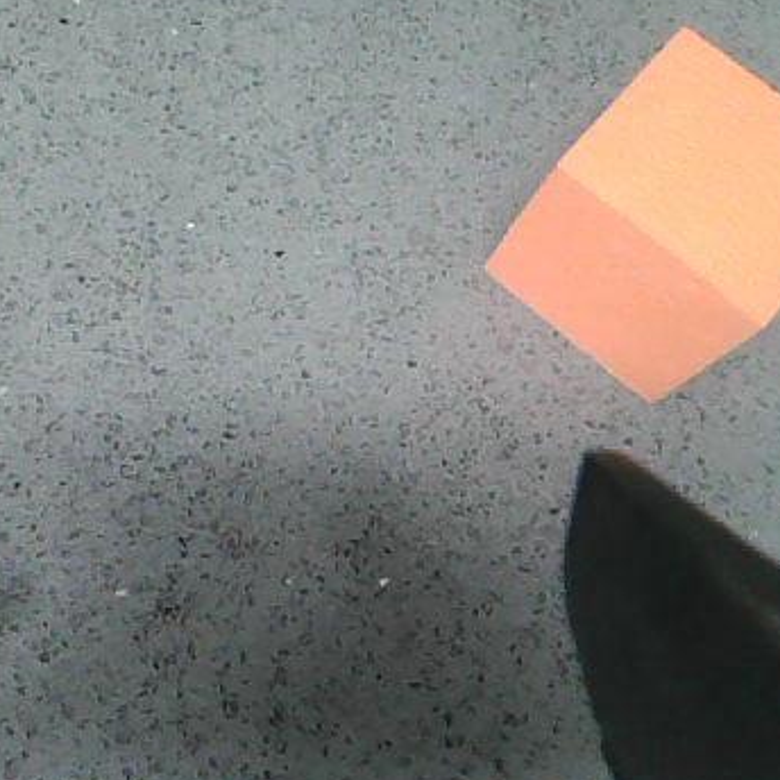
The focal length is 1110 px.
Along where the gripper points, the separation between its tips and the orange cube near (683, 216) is 0.157m.
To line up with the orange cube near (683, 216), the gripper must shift right.
